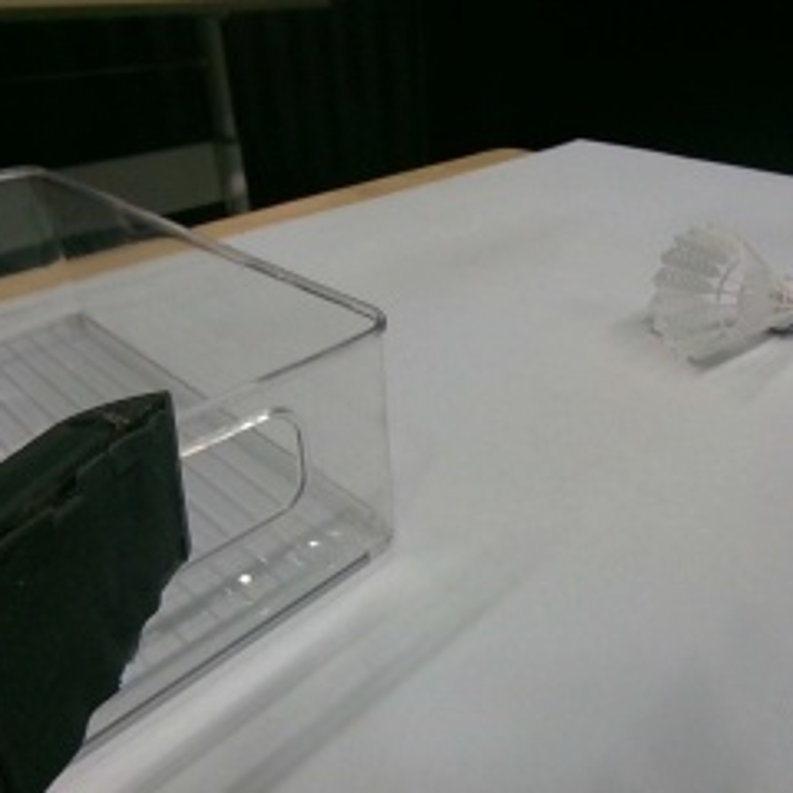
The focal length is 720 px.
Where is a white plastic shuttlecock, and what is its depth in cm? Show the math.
Location: (725, 302)
Edge pixels: (694, 358), (758, 258)
Size in the image = √((758 − 694)² + (358 − 258)²) = 119 px
Real size ≈ 5.3 cm
Distance from the camera = focal length × real size ÷ size in the image = 720 × 5.3 ÷ 119 = 32.1 cm
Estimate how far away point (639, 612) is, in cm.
20.7
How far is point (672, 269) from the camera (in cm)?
33.0
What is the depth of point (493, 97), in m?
1.489
